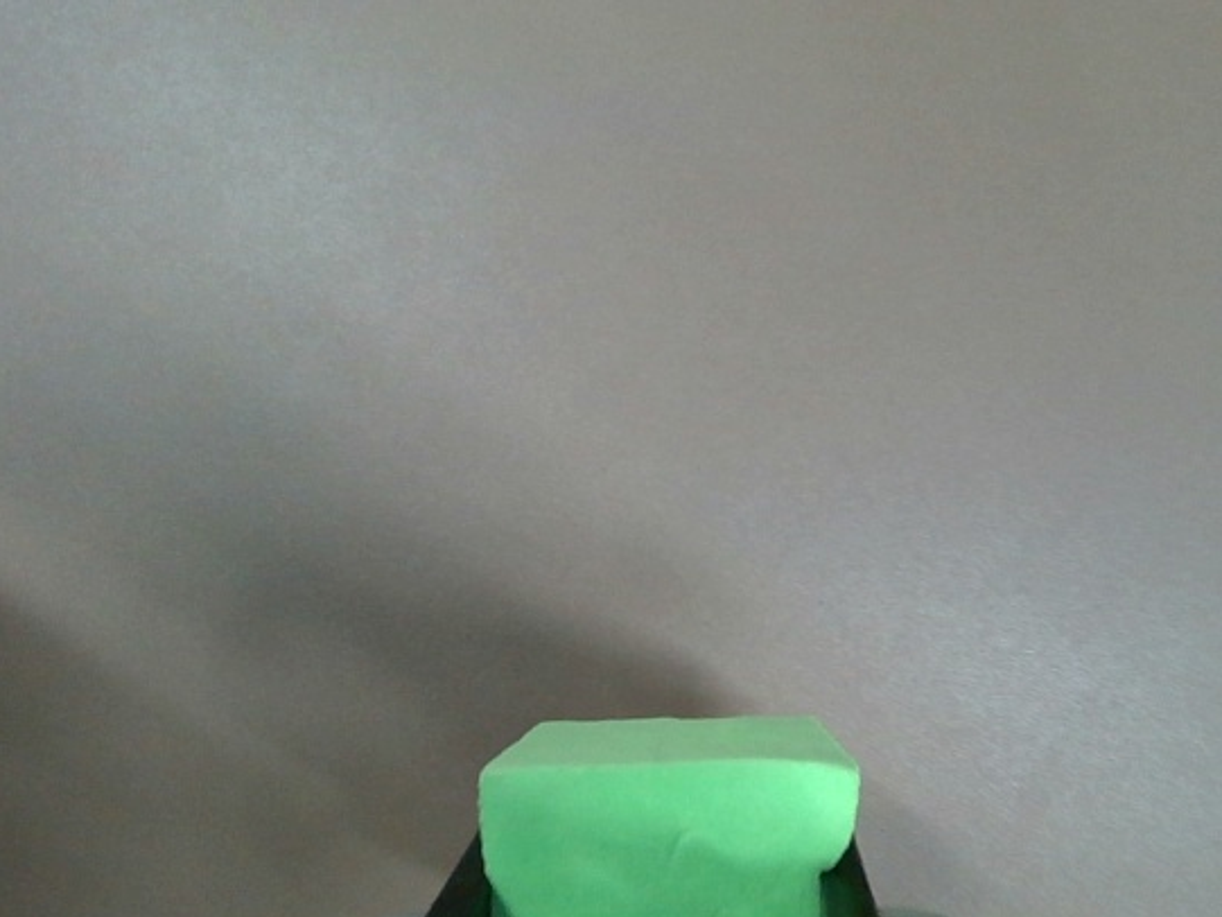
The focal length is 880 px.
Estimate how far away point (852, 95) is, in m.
0.245
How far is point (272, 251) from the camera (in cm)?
24.0
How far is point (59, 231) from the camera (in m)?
0.239
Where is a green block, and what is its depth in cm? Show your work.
Location: (656, 848)
Endpoints: (498, 901), (818, 901)
Apparent size = 818 − 498 = 320 px
Physical size ≈ 4.9 cm
Distance from the camera = focal length × physical size ÷ apparent size = 880 × 4.9 ÷ 320 = 13.5 cm
